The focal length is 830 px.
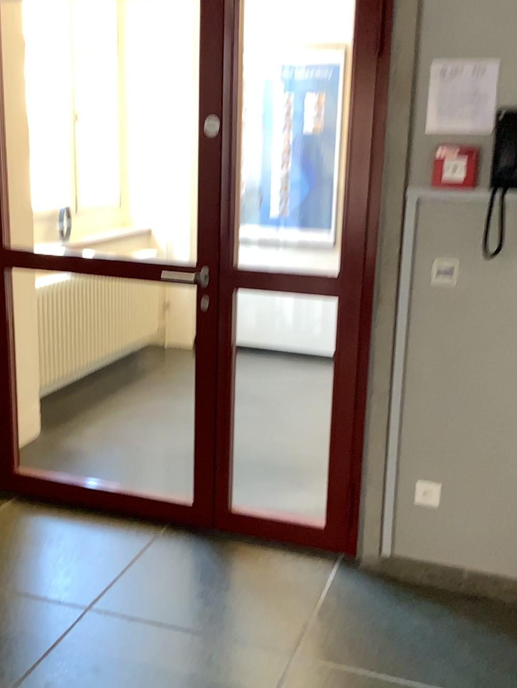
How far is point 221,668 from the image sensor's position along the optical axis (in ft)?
8.31

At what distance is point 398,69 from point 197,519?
1864 millimetres

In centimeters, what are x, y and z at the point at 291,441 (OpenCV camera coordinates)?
(17, 49, 424)

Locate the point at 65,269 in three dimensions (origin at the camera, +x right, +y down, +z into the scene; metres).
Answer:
(-0.76, -0.30, 3.28)

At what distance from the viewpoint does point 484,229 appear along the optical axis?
275cm

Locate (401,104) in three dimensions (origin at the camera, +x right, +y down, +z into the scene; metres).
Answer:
(0.48, -0.79, 2.76)

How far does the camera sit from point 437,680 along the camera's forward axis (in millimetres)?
2519

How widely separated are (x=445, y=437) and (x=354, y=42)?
140 centimetres

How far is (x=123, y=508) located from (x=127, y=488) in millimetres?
125

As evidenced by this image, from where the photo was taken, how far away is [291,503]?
362 cm

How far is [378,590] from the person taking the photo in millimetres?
2996

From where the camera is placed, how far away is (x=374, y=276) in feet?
9.49

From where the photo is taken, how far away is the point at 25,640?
2.61m

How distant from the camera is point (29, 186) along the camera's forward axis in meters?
4.05

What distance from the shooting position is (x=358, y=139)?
286 cm

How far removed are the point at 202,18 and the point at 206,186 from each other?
0.59 metres

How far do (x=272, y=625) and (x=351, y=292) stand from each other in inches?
45.8
